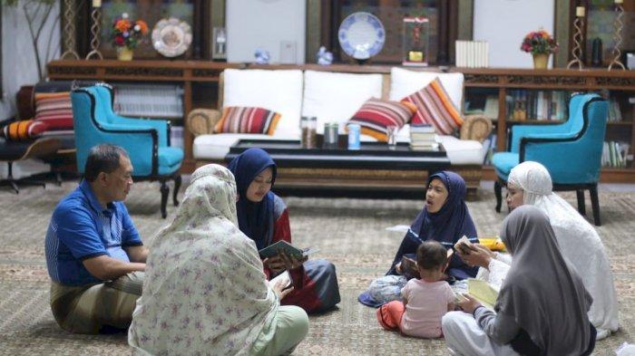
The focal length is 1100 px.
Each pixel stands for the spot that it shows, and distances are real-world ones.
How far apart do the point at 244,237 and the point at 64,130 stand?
20.4 feet

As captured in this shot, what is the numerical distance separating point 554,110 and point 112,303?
6454 mm

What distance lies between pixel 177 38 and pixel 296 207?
273 centimetres

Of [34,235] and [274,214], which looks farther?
[34,235]

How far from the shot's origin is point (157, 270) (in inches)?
149

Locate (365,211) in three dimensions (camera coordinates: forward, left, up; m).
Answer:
(8.37, -0.36, -0.25)

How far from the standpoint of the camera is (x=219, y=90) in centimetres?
980

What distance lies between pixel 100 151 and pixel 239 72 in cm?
521

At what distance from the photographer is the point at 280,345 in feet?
13.4

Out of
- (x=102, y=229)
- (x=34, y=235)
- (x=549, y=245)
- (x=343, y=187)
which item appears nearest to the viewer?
(x=549, y=245)

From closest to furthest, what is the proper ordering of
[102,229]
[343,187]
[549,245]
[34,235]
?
[549,245]
[102,229]
[34,235]
[343,187]

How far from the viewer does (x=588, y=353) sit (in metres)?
3.76

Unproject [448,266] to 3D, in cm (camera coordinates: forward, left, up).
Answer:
(525, -62, -42)

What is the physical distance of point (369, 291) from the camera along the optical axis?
534 cm

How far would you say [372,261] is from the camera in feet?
21.2

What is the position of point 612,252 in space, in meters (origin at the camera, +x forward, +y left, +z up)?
(6.82, -1.83, -0.46)

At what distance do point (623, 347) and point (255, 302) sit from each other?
1415 millimetres

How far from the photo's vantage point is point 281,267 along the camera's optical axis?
15.7ft

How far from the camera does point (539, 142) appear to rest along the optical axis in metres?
7.95

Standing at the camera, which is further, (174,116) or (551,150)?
(174,116)

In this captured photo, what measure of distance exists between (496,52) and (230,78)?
103 inches

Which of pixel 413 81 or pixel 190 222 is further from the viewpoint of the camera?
pixel 413 81

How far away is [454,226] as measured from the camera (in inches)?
205
